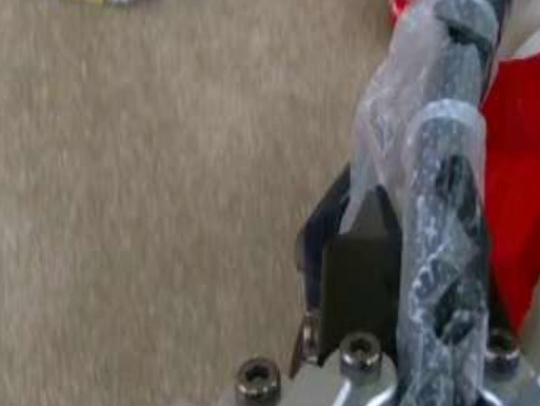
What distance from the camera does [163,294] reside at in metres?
0.421

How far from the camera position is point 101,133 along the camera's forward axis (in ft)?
1.512

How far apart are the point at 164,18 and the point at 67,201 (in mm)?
154

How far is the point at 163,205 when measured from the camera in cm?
44.4

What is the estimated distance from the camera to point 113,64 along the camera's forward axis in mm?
481

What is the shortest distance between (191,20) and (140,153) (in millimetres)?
111

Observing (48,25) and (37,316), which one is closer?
(37,316)

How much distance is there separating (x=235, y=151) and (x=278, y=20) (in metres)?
0.113

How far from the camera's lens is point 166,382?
401mm

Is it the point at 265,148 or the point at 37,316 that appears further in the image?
the point at 265,148

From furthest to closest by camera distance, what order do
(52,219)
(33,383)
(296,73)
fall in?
(296,73) > (52,219) > (33,383)

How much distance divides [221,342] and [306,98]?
0.602 feet

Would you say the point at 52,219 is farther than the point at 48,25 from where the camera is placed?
No

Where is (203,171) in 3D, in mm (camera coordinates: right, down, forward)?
(-55, -20, 454)

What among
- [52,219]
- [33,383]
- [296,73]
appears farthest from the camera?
[296,73]

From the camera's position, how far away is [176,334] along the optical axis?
0.412 meters

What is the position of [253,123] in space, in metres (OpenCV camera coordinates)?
(-0.013, -0.053, 0.469)

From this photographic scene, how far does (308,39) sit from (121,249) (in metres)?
0.223

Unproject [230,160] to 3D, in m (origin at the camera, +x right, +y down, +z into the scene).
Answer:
(-0.033, -0.027, 0.458)

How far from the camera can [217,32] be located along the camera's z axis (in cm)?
49.6

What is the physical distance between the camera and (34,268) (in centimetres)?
42.4

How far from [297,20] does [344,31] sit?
0.047 metres

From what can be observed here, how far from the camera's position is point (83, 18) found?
49.3 centimetres
